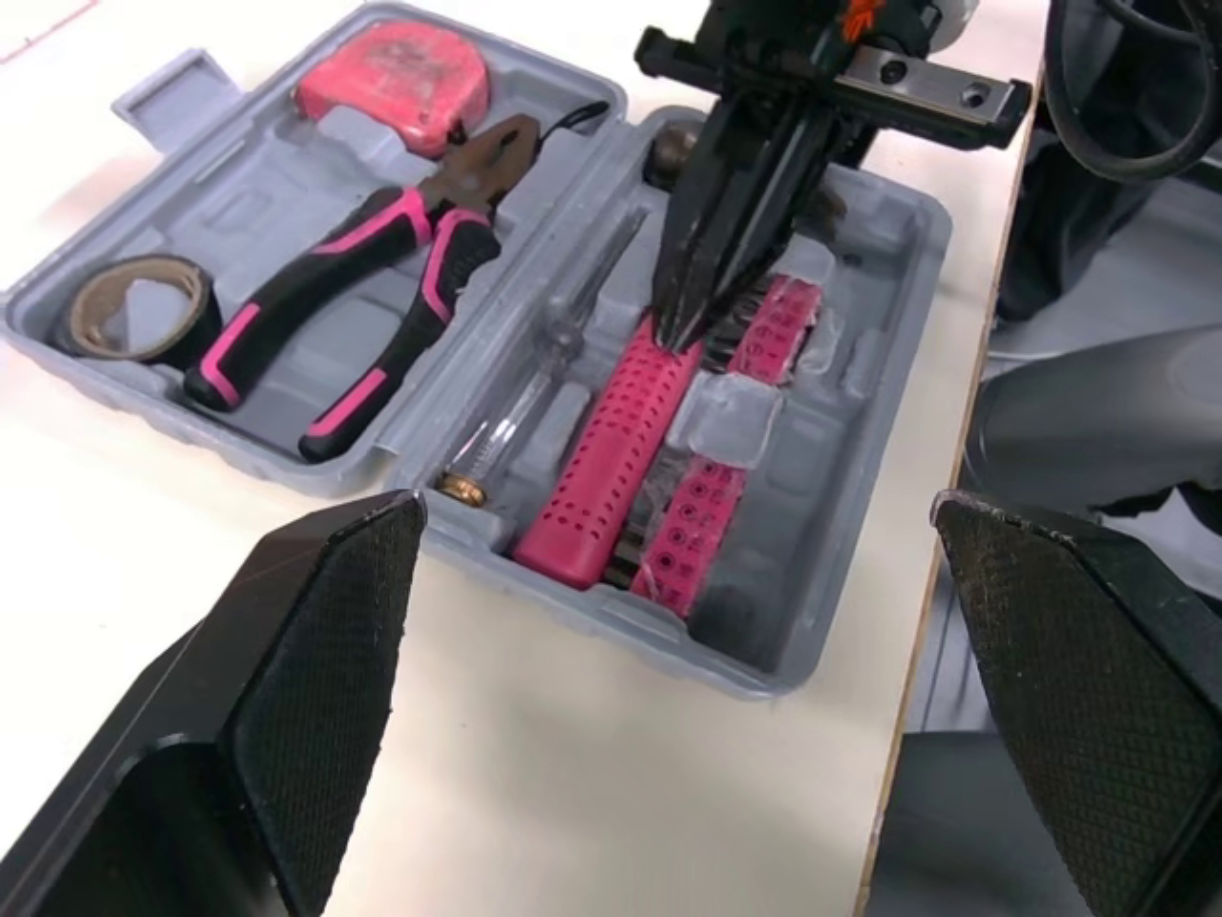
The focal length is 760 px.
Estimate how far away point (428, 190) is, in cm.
25.8
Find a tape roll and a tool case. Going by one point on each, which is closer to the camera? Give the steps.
Tape roll: pixel (100, 300), depth ≈ 22.6 cm
Tool case: pixel (256, 180), depth ≈ 26.1 cm
Depths: 22.6 < 26.1
Closer to the camera: tape roll
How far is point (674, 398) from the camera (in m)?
0.224
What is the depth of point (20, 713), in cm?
17.7
